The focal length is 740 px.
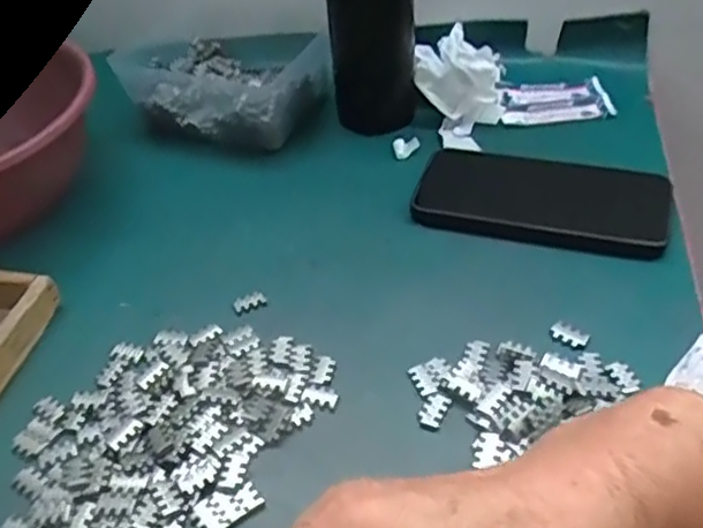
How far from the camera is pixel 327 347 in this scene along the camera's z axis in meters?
0.430

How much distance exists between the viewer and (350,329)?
1.444 ft

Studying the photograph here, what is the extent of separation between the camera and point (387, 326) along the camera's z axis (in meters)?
0.442

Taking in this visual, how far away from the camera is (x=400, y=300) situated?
0.457 metres

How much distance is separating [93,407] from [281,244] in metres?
0.162

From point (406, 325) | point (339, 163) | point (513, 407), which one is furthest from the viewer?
point (339, 163)

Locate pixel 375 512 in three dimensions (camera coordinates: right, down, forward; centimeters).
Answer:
(0.7, 7.1, 21.1)

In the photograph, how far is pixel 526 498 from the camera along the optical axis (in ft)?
0.713

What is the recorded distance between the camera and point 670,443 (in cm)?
23.2

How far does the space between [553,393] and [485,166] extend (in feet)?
0.724

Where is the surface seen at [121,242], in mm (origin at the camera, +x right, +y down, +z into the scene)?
(-162, -15, 520)

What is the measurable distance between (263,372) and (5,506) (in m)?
0.145

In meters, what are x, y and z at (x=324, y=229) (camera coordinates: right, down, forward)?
(-0.019, -0.024, 0.516)

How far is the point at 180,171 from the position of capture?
22.78 inches

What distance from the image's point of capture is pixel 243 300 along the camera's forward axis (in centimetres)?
46.3

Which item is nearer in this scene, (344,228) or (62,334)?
(62,334)

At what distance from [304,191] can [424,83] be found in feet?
0.439

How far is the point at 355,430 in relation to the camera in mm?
388

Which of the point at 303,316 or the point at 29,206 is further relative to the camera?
the point at 29,206

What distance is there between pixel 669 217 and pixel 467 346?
175 millimetres

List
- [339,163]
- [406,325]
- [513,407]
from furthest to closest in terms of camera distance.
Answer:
[339,163], [406,325], [513,407]
